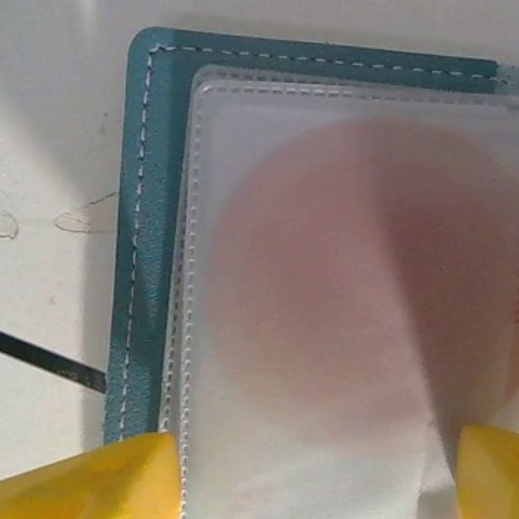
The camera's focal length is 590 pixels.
[request] If this photo were flipped top to bottom, which half would the big red disc near (377, 284) appear in, left or right?
[reply] right
[request] Would the test x < width / 2 evaluate to true for the big red disc near (377, 284)?
[reply] no
